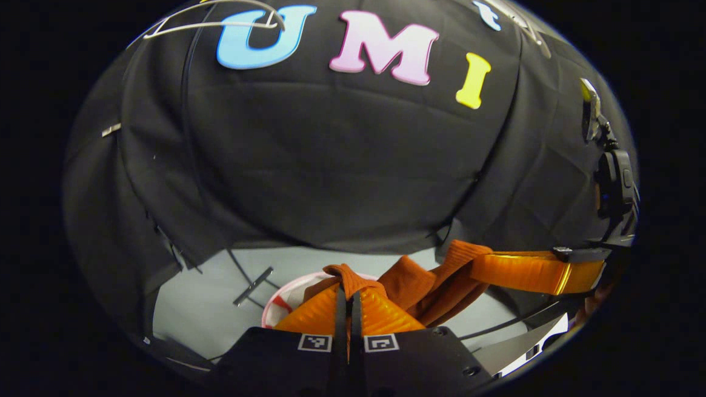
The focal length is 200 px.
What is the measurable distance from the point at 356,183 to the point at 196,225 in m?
0.748

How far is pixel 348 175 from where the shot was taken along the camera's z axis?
655mm

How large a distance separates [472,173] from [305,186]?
0.740 m

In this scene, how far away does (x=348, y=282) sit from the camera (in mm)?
132

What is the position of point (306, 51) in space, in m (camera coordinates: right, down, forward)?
(-0.121, -0.445, 0.364)

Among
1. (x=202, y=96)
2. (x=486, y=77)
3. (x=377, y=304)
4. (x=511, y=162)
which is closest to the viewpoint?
(x=377, y=304)

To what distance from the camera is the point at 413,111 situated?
54.2 cm

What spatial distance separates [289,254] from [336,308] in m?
0.836

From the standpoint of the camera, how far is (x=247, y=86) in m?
0.397

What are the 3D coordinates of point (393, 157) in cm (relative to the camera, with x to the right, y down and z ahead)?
(14.0, -16.0, 64.0)

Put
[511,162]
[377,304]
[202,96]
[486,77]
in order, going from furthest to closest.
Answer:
[511,162] > [486,77] > [202,96] > [377,304]

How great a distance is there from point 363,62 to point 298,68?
180 mm

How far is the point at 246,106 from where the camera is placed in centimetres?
43.3

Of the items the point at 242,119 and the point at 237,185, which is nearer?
the point at 242,119

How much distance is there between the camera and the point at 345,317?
0.090 meters

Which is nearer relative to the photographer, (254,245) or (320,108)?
(320,108)

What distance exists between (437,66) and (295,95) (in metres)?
0.465

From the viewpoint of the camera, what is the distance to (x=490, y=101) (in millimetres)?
540

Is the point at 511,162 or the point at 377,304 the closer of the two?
the point at 377,304

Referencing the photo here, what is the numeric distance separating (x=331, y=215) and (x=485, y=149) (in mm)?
759

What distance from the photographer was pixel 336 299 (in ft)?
0.370

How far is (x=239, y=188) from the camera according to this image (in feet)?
1.968

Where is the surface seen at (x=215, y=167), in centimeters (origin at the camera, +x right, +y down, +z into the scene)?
(-46.7, -11.5, 53.0)
